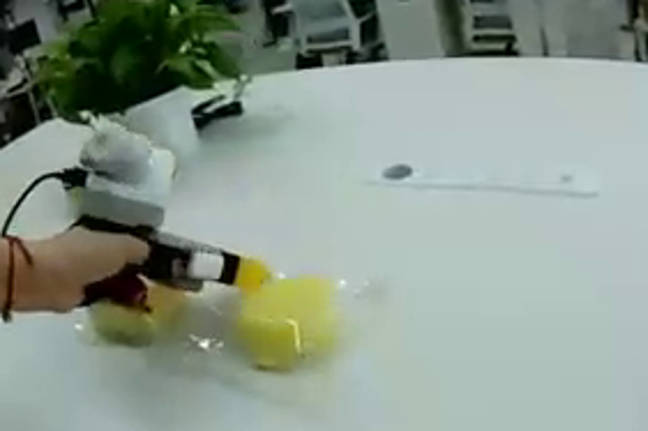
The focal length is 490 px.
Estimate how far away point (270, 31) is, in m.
4.379
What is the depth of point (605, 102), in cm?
60.8
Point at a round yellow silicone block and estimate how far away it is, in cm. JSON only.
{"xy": [289, 319], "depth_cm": 36.4}
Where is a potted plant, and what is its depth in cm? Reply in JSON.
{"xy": [125, 61], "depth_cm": 65.5}
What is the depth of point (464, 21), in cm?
265.7
